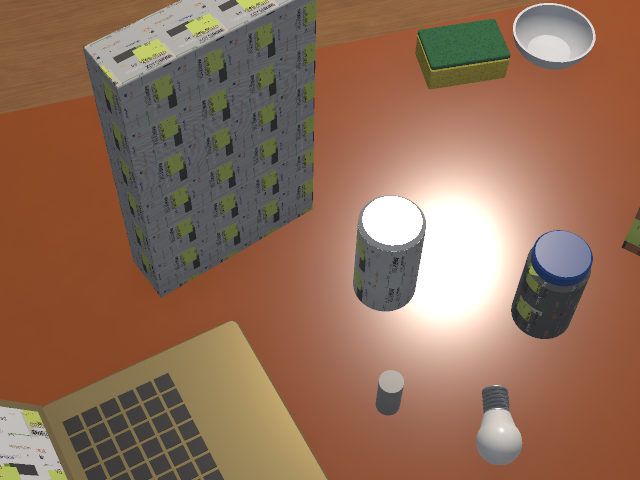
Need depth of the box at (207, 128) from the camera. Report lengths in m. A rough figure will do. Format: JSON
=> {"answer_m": 0.96}
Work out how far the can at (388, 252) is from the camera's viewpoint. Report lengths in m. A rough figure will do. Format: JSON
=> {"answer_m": 1.01}
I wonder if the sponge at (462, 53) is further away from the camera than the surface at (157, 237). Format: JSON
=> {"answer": true}
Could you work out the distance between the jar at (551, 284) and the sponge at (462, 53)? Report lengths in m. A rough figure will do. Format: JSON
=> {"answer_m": 0.37}
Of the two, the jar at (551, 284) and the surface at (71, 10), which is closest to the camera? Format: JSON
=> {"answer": "jar at (551, 284)"}
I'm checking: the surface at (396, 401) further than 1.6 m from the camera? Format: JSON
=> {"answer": false}
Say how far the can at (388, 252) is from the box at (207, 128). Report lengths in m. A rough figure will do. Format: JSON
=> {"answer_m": 0.21}
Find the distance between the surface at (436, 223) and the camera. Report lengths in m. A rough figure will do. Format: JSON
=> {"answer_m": 1.17}
